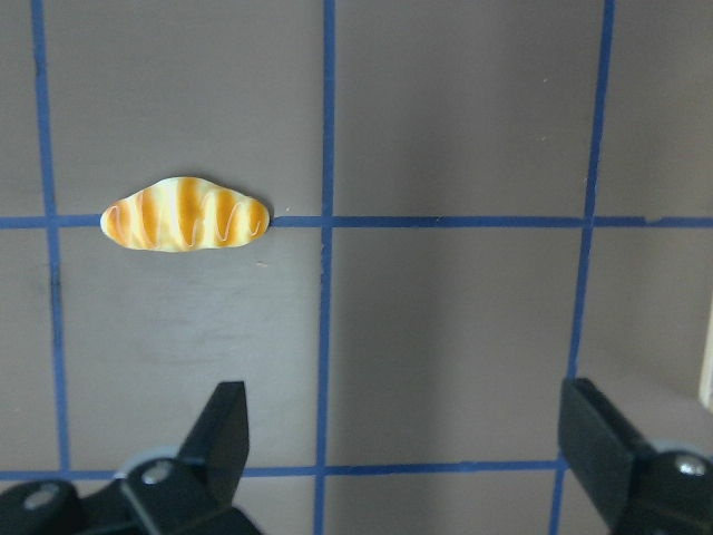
- What depth does the camera see point (153,232) at? No need to be exact. Don't use digits.
- Seventeen inches
- Estimate the distance from the camera to point (661,148). No need to be exact. Don't use digits.
- Nineteen inches
- How far into the scene is point (423,226), counting from the camera? No need to be exact. Don't use digits.
- Nineteen inches
